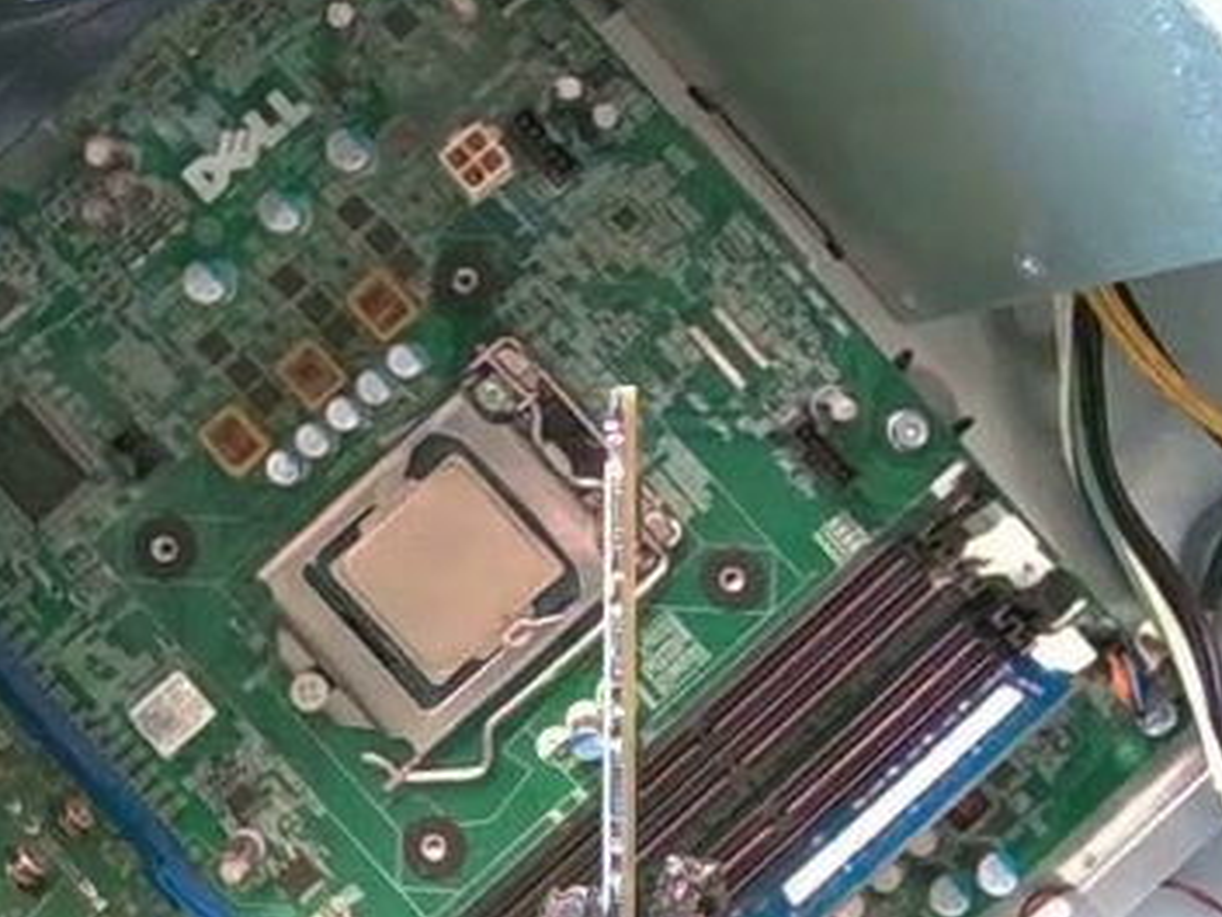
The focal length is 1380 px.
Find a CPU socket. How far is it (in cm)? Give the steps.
Position in the image: (446, 581)
Edges: (335, 679), (562, 474)
Size in the image = √((562 − 335)² + (679 − 474)²) = 306 px
True size ≈ 5.6 cm
Depth = focal length × true size / size in the image = 1380 × 5.6 / 306 = 25.3 cm
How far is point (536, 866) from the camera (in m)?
0.253
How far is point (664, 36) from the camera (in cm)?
26.1
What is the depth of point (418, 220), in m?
0.258
